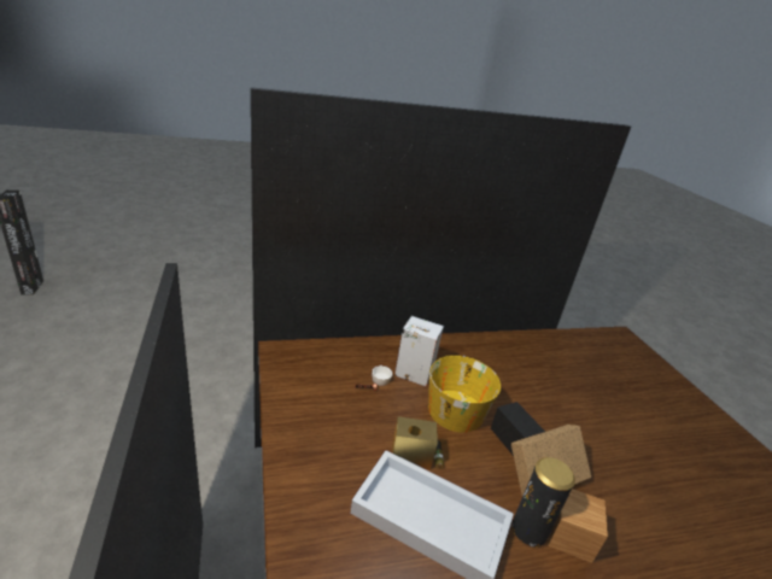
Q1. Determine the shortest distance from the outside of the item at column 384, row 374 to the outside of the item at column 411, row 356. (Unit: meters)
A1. 0.015 metres

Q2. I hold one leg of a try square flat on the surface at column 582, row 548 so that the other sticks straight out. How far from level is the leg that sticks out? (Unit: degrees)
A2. 0 deg

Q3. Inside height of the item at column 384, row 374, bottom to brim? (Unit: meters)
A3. 0.016 metres

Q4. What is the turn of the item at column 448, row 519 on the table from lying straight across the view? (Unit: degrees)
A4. 27 deg

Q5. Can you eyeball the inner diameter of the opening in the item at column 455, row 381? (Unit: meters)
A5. 0.128 metres

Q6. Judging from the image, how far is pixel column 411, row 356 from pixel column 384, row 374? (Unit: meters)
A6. 0.075 metres

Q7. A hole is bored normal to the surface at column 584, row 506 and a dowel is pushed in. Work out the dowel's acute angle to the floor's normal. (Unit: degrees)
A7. 0 deg

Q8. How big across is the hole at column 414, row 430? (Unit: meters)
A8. 0.022 metres

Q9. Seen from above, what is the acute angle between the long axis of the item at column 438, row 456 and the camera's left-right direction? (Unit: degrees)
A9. 89 deg

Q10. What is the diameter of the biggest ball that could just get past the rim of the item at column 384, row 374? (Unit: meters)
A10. 0.037 metres

